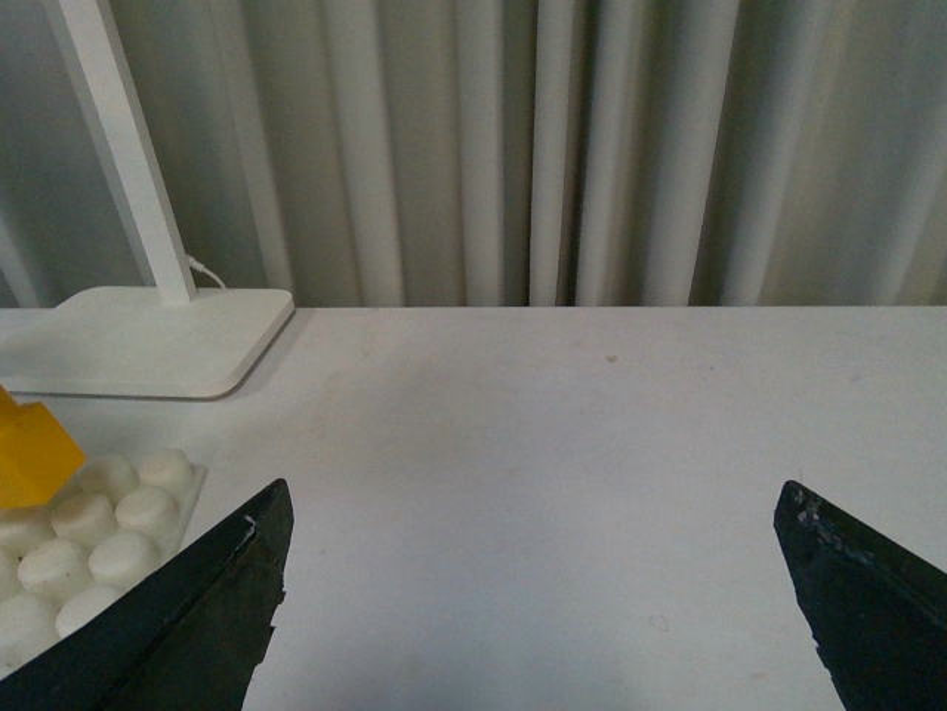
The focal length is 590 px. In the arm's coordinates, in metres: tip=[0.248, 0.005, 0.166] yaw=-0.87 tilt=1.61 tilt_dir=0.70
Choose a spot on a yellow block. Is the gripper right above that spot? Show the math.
Yellow block: at (30, 446)
Spot straight below the gripper: below the picture
Gap right in the picture ~ -0.203 m
Gap up in the picture ~ 0.129 m
Picture right, in the arm's axes = (cos(yaw), sin(yaw)) = (cos(-0.87), sin(-0.87)) = (0.645, -0.764)
Picture up, in the arm's axes = (-sin(yaw), cos(yaw)) = (0.764, 0.645)
Move = gap right * picture right + gap up * picture up = -0.203 * (0.645, -0.764) + 0.129 * (0.764, 0.645) = (-0.032, 0.238) m
Goal = tip + move = (0.248, 0.005) + (-0.032, 0.238) = (0.216, 0.243) m
Length of the move = sqrt((-0.032)**2 + 0.238**2) = 0.240 m
Lined up (within 0.02 m)? 0.240 >= 0.02, so no
